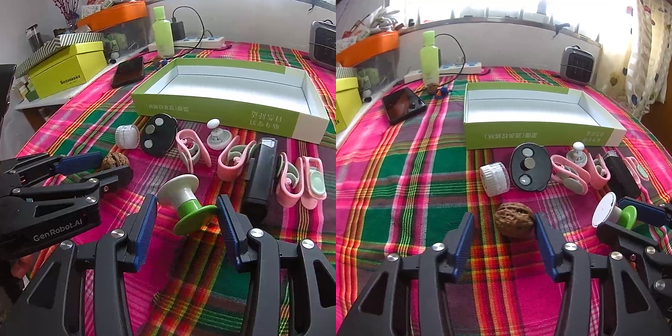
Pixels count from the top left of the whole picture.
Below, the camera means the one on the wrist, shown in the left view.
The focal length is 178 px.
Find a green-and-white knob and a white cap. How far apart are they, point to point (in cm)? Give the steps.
Green-and-white knob: at (186, 200), depth: about 11.4 cm
White cap: at (126, 136), depth: about 18.3 cm
Gap across the image: about 8.1 cm
Depth gap = 18.3 - 11.4 = 6.9 cm
Straight-line distance = sqrt(gap across the image^2 + depth gap^2) = sqrt(8.1^2 + 6.9^2) = 10.6 cm
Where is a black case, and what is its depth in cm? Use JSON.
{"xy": [260, 175], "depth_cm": 12.3}
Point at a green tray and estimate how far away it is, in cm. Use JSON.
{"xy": [215, 103], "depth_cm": 18.2}
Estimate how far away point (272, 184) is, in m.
0.118
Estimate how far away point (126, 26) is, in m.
0.512
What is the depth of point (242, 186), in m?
0.146
